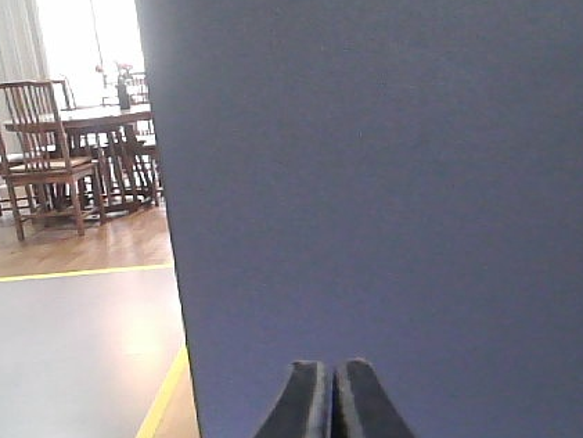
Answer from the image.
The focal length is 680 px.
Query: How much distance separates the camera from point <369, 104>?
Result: About 52cm.
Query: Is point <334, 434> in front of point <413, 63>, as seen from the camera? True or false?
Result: True.
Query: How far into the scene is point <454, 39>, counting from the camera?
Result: About 51cm.
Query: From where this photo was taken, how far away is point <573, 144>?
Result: About 53cm.
